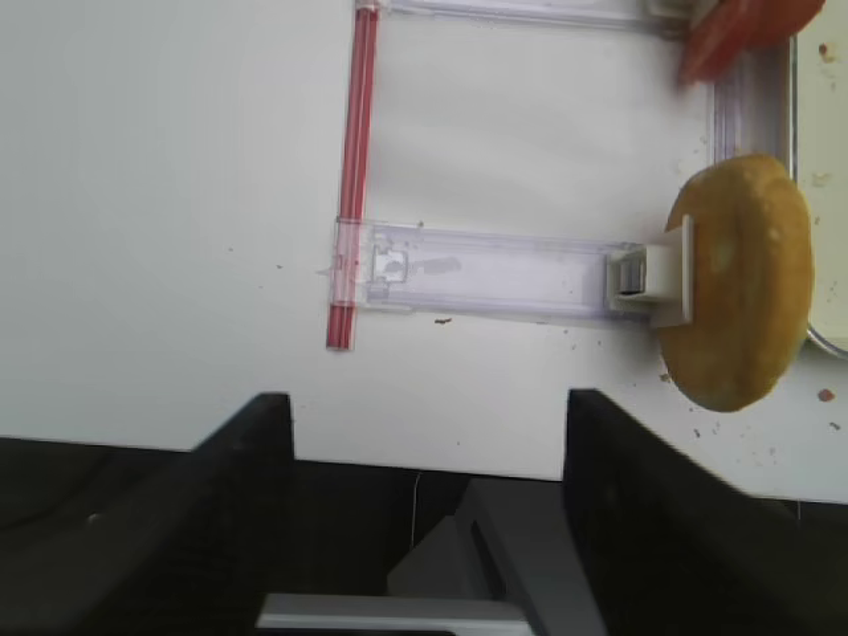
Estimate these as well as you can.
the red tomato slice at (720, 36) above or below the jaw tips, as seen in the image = Above.
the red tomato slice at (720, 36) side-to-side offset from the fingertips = Right by 117 millimetres.
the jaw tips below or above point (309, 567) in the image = Above.
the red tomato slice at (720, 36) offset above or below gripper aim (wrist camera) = Up by 68 millimetres.
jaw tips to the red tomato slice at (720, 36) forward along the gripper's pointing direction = 173 millimetres.
